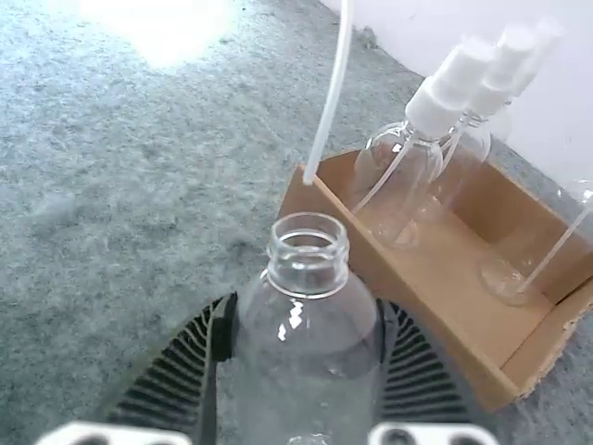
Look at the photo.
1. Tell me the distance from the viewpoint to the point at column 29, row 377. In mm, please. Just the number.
176
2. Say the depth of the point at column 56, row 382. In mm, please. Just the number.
179
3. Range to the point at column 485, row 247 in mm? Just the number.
329
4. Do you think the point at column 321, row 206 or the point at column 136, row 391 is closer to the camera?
point at column 136, row 391
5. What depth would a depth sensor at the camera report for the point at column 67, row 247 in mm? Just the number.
223
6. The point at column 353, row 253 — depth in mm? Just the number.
223
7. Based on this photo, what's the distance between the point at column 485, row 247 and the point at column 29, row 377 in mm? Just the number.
304
